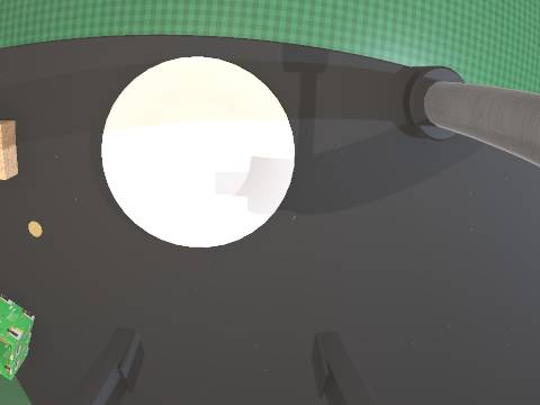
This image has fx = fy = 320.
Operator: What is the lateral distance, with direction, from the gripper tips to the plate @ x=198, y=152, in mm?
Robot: left: 45
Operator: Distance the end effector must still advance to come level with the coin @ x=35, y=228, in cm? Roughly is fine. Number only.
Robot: 24
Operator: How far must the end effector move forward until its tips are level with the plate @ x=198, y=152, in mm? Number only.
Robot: 245
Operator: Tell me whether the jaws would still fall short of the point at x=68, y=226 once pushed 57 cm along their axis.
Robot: no
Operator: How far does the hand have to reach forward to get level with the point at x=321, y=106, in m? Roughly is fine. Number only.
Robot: 0.25
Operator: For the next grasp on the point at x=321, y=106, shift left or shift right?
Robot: right
